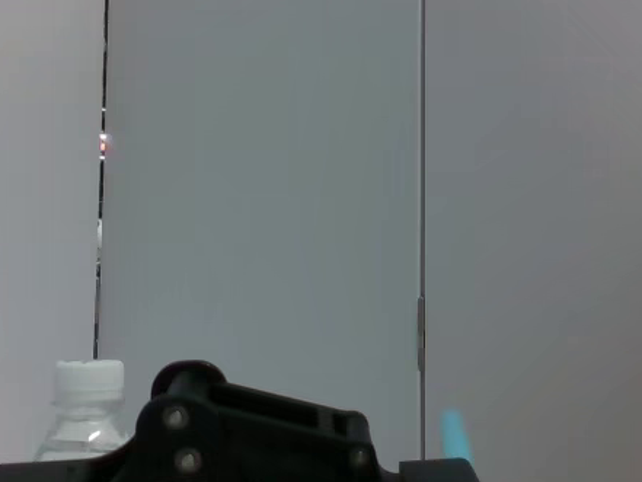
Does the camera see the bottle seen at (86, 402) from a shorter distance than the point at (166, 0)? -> yes
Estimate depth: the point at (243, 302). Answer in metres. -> 0.713 m
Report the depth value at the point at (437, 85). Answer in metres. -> 0.587 m
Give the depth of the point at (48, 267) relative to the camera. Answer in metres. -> 0.826 m
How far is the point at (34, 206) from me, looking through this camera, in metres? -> 0.816 m
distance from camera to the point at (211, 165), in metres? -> 0.749 m
